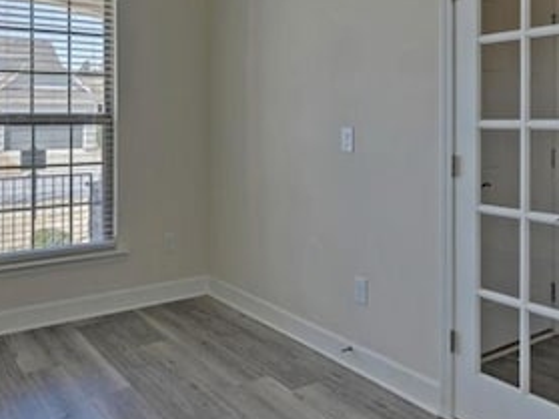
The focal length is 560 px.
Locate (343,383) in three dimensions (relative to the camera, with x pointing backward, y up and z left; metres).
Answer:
(-3.05, -0.89, -0.31)

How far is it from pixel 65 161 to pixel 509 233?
271 centimetres

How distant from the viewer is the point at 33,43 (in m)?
3.45

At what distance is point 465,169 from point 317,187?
1002 millimetres

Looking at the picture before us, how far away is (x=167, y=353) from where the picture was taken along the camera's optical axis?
330 centimetres

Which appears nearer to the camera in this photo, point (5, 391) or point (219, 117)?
point (5, 391)

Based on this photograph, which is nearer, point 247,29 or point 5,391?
point 5,391

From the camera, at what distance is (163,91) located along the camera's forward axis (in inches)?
159

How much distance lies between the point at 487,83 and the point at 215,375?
6.46ft

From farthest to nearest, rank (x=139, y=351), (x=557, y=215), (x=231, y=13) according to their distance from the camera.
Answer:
1. (x=231, y=13)
2. (x=139, y=351)
3. (x=557, y=215)

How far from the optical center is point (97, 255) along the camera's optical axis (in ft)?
12.6

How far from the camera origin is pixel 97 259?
3853mm

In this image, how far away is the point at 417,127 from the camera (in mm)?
2776

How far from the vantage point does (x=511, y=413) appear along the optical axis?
8.28ft

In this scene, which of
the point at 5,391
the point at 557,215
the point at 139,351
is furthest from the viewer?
the point at 139,351

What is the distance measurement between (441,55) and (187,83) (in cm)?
212

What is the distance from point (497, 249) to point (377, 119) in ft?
2.85

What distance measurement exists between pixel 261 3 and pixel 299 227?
1521mm

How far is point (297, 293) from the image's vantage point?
3.63 meters

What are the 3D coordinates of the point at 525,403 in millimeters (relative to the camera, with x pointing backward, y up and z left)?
(-2475, -768, -965)

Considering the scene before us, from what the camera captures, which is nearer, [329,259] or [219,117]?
[329,259]

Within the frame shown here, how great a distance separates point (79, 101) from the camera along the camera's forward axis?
12.1ft

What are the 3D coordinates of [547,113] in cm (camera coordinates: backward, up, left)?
(-233, 38, -103)
